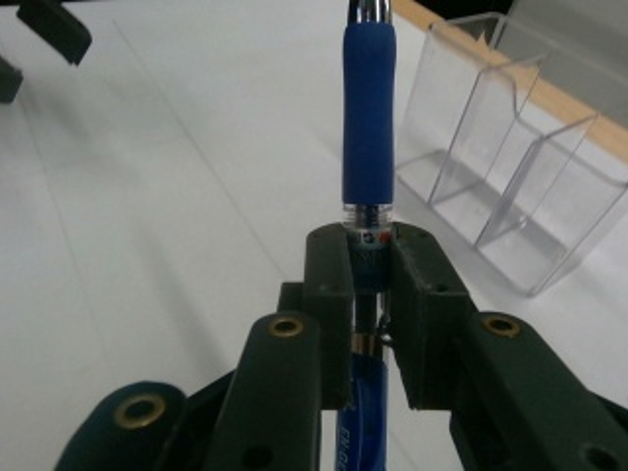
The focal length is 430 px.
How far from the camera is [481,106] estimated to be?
8.43 inches

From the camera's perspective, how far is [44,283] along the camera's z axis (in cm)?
21.5

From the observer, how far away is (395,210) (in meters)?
0.275

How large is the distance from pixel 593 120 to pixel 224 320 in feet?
0.717

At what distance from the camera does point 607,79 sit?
0.697ft

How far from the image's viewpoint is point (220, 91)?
0.348 m

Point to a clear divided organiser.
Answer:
(540,167)

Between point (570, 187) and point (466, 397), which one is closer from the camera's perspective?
point (466, 397)

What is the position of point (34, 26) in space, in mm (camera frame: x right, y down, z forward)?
(-165, -123, 256)

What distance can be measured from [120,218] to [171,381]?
0.106m

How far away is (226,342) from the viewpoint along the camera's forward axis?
0.668ft

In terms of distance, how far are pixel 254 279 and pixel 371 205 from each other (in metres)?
0.144

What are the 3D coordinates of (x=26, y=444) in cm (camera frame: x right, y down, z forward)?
(-11.1, 8.1, 16.9)

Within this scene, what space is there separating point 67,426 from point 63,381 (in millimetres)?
20

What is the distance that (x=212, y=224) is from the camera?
0.827 feet

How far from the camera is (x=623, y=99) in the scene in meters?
0.209

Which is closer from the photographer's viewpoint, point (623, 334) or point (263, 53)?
point (623, 334)

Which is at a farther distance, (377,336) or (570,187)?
(570,187)

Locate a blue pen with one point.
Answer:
[367,126]
